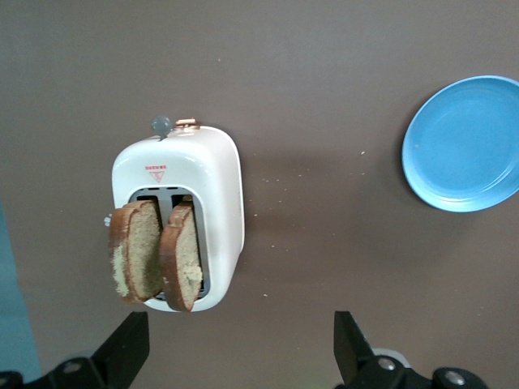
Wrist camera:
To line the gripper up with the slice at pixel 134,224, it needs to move 0.12 meters to the left.
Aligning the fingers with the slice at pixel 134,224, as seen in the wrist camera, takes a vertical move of 0.02 meters up.
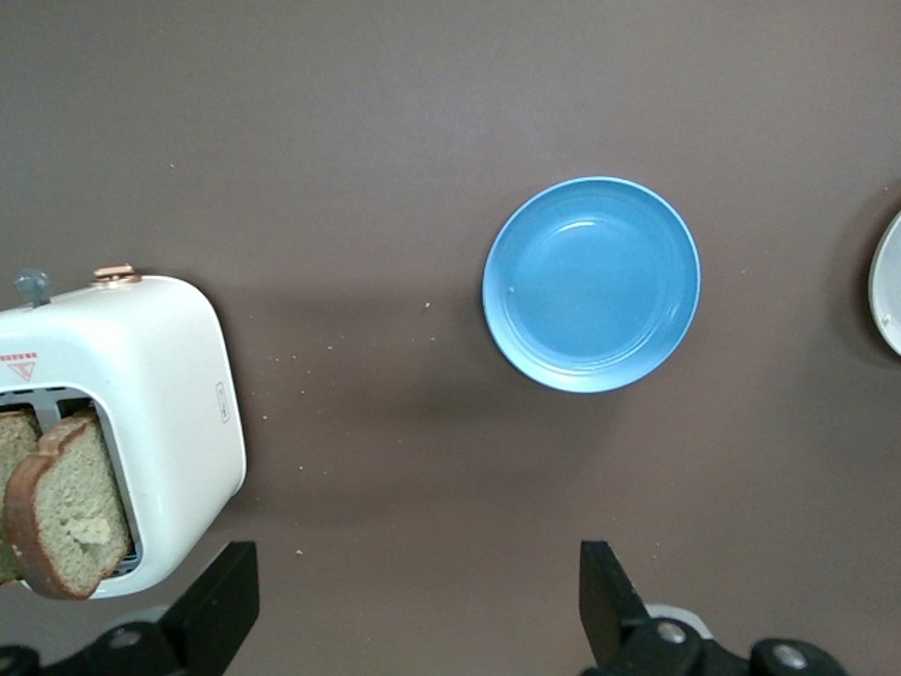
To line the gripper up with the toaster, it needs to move 0.21 meters to the left.
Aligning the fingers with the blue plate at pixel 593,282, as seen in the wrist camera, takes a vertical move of 0.09 meters up.
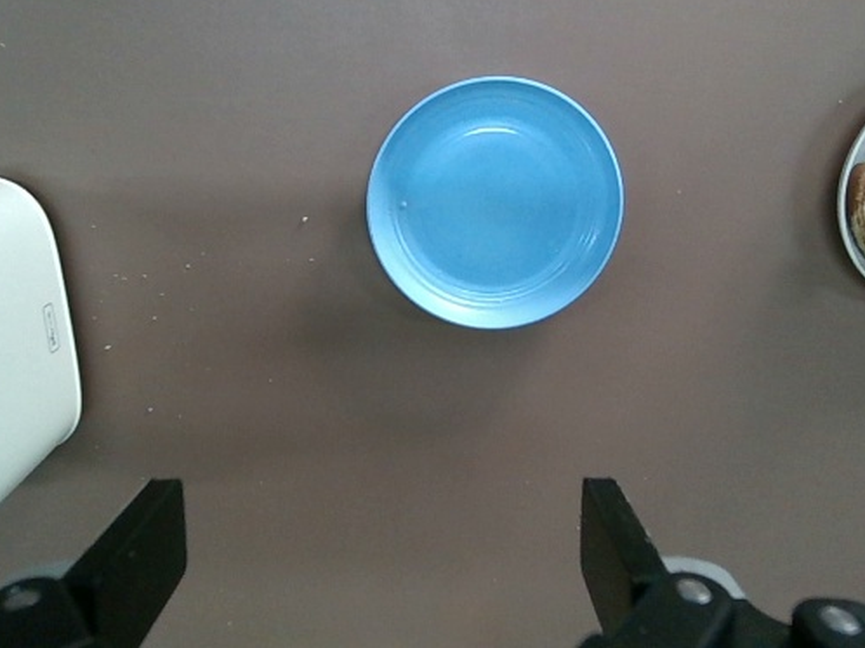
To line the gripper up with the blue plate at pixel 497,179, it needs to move 0.06 meters to the right.
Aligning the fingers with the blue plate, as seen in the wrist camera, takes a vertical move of 0.08 meters up.
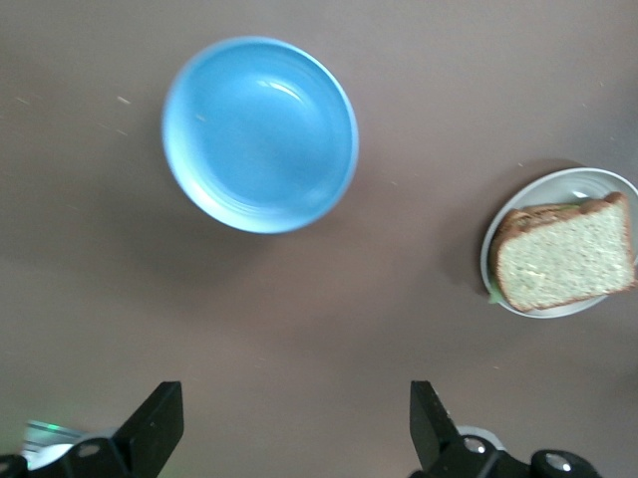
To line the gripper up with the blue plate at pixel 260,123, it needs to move 0.06 meters to the left.
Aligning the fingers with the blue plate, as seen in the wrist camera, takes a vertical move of 0.17 meters up.
